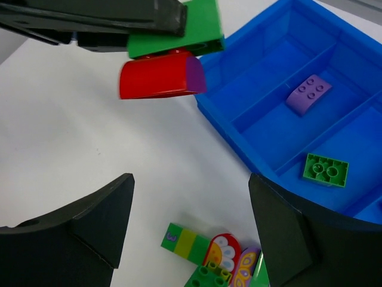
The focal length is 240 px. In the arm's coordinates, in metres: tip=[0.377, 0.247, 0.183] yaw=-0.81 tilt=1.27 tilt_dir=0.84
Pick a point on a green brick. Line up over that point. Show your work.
Green brick: pixel (325, 169)
Spot straight below the gripper: (224, 215)
Error right in the picture ≈ 0.130 m
Error up in the picture ≈ 0.048 m
Picture right, in the arm's axes = (cos(yaw), sin(yaw)) = (cos(-0.81), sin(-0.81)) = (0.689, -0.724)
Picture up, in the arm's axes = (-sin(yaw), cos(yaw)) = (0.724, 0.689)
Move = error right · picture right + error up · picture up = 0.130 · (0.689, -0.724) + 0.048 · (0.724, 0.689) = (0.124, -0.061) m
Goal = tip + move = (0.377, 0.247) + (0.124, -0.061) = (0.501, 0.186) m
Length of the move = √(0.124² + (-0.061)²) = 0.138 m
Lined up before the move (within 0.02 m)? 0.138 ≥ 0.02, so no
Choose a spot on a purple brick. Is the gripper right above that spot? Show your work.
Purple brick: pixel (307, 94)
Spot straight below the gripper: (224, 215)
Error right in the picture ≈ 0.126 m
Error up in the picture ≈ 0.154 m
Picture right, in the arm's axes = (cos(yaw), sin(yaw)) = (cos(-0.81), sin(-0.81)) = (0.689, -0.724)
Picture up, in the arm's axes = (-sin(yaw), cos(yaw)) = (0.724, 0.689)
Move = error right · picture right + error up · picture up = 0.126 · (0.689, -0.724) + 0.154 · (0.724, 0.689) = (0.198, 0.015) m
Goal = tip + move = (0.377, 0.247) + (0.198, 0.015) = (0.575, 0.262) m
Length of the move = √(0.198² + 0.015²) = 0.199 m
Lined up (within 0.02 m)? 0.199 ≥ 0.02, so no
